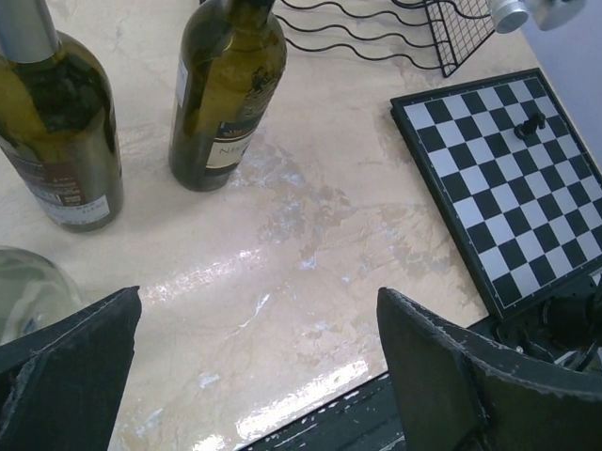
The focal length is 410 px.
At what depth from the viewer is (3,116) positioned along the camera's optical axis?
206mm

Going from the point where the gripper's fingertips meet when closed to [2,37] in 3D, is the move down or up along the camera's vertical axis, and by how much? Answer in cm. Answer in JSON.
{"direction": "up", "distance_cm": 11.1}

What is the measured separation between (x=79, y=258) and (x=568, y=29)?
809 mm

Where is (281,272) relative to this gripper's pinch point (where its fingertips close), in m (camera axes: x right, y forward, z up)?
(-0.006, 0.292, -0.025)

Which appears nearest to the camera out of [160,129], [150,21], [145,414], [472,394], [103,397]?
[472,394]

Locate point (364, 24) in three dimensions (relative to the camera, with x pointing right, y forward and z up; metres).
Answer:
(0.093, 0.600, 0.296)

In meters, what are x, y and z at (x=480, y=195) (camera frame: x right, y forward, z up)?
(0.236, 0.546, 0.039)

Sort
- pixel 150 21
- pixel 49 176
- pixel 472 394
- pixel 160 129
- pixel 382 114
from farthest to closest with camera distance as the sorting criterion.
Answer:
1. pixel 382 114
2. pixel 150 21
3. pixel 160 129
4. pixel 49 176
5. pixel 472 394

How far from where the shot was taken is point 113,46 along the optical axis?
45.1 cm

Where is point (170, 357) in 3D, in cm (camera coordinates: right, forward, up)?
(-12.3, 37.4, -12.5)

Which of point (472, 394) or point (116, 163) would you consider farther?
point (116, 163)

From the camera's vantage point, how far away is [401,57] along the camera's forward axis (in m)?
0.605

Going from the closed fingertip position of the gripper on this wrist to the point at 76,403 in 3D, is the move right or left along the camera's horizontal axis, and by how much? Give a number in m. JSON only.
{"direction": "left", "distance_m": 0.040}

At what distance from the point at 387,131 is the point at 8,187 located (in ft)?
1.458

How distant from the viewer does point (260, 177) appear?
465 mm

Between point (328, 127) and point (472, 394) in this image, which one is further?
point (328, 127)

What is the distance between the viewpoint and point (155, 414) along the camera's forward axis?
1.165 feet

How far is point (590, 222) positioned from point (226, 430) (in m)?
0.579

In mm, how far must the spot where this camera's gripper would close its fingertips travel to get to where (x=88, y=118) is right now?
162

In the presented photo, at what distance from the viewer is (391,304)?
0.132 m

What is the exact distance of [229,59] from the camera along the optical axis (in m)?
0.256

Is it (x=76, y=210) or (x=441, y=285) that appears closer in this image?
(x=76, y=210)

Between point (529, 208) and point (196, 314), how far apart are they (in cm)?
46.7

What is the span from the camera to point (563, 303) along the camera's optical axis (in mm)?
509

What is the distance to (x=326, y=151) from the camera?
50.7 cm

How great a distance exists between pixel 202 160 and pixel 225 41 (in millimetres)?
127

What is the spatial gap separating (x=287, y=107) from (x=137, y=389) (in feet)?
1.174
